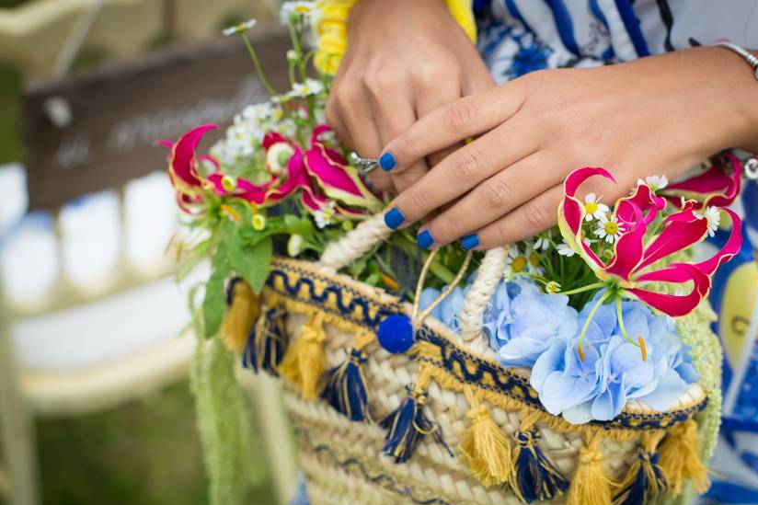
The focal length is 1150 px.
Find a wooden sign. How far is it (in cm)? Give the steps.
Location: (137, 113)
Edge pixels: (25, 163), (290, 45)
Size in pixels = sqrt((290 - 25)**2 + (163 - 45)**2) = 290 px
Physical size ~ 24.7 cm
Distance from the camera = focal length * physical size / size in pixels = 1150 * 24.7 / 290 = 97.9 cm
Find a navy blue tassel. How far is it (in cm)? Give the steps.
Location: (409, 427)
Edge pixels: (395, 462), (424, 390)
Size in pixels = sqrt((424 - 395)**2 + (462 - 390)**2) = 78 px
Physical size ~ 3.6 cm
Distance from the camera = focal length * physical size / size in pixels = 1150 * 3.6 / 78 = 53.1 cm
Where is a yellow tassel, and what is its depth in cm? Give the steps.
Location: (486, 445)
Edge pixels: (471, 391), (496, 484)
Size in pixels = sqrt((496 - 471)**2 + (484 - 391)**2) = 96 px
Physical size ~ 4.4 cm
Distance from the camera = focal length * physical size / size in pixels = 1150 * 4.4 / 96 = 52.7 cm
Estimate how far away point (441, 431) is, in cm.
53.8
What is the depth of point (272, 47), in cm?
103.8
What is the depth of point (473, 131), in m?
0.52
